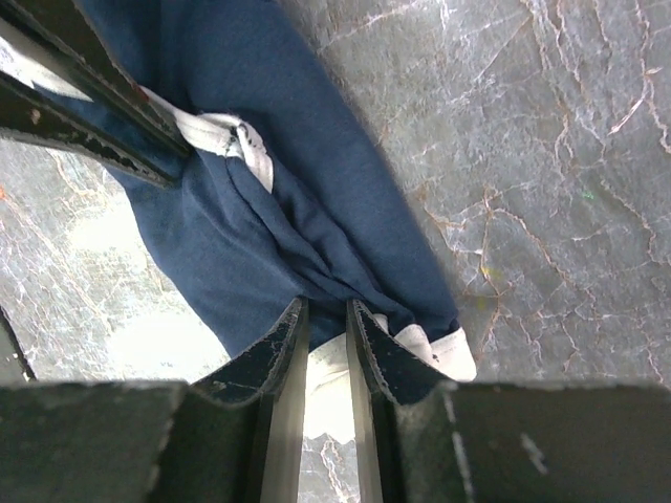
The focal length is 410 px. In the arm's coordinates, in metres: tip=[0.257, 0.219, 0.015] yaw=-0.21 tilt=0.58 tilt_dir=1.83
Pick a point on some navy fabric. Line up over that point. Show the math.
Navy fabric: at (333, 236)
Going straight down, the gripper lands at: (328, 309)
Offset right in the image ≈ 0.003 m
Offset up in the image ≈ 0.029 m
Image right, in the arm's axes = (cos(yaw), sin(yaw)) = (cos(-0.21), sin(-0.21)) = (0.978, -0.208)
Image up, in the arm's axes = (-sin(yaw), cos(yaw)) = (0.208, 0.978)
Move = offset right · image right + offset up · image up = 0.003 · (0.978, -0.208) + 0.029 · (0.208, 0.978) = (0.009, 0.028) m
New position = tip + move = (0.257, 0.219) + (0.009, 0.028) = (0.266, 0.247) m
Length of the move = √(0.009² + 0.028²) = 0.029 m
Already lined up (within 0.02 m)? 0.029 ≥ 0.02, so no
